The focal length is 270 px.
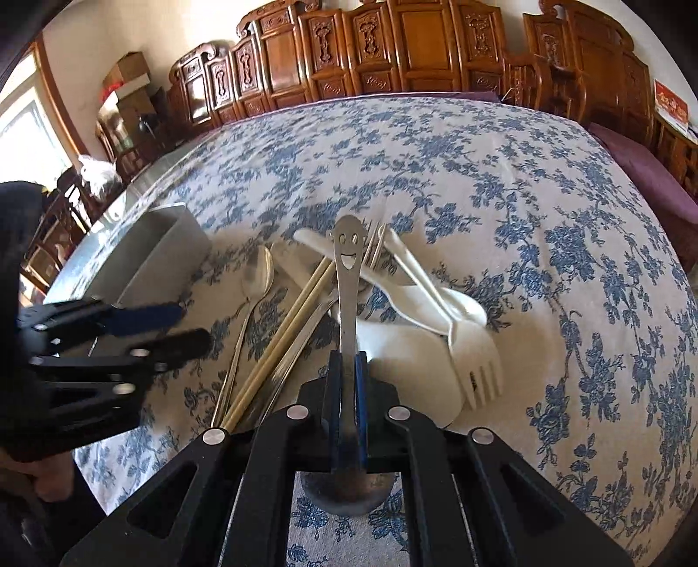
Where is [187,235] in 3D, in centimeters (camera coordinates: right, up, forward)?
(-15.3, 5.6, 22.0)

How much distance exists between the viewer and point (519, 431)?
0.106 meters

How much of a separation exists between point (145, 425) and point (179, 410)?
1.69 inches

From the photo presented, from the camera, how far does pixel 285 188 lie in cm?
29.6

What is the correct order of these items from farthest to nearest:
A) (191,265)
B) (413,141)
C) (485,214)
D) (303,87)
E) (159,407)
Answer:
(303,87)
(413,141)
(191,265)
(485,214)
(159,407)

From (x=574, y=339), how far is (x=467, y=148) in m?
0.264

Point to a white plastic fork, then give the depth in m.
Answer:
(475, 362), 0.119 m

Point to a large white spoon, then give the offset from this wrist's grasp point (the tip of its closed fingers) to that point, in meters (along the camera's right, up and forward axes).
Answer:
(405, 362), offset (0.026, 0.005, -0.007)

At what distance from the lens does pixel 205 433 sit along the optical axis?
6.5 cm

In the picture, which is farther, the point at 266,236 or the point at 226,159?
the point at 226,159

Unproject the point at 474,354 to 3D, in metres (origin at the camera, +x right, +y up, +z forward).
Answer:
(0.063, -0.030, 0.120)

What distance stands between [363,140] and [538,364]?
348 mm

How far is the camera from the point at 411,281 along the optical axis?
0.577 feet

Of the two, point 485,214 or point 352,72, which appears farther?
point 352,72

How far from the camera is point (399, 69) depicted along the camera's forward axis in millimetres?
839

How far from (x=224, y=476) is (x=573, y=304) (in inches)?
8.28

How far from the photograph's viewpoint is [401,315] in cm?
16.4

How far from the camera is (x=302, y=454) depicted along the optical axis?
66 mm

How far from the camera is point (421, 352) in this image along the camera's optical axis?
0.123 metres
